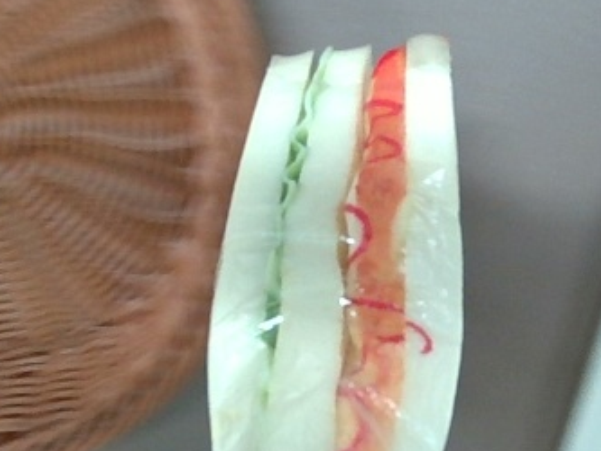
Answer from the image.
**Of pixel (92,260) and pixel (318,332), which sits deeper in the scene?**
pixel (92,260)

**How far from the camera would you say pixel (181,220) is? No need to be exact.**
approx. 30 centimetres

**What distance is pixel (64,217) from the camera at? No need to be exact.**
approx. 31 centimetres

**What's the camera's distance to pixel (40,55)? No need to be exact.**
approx. 30 centimetres

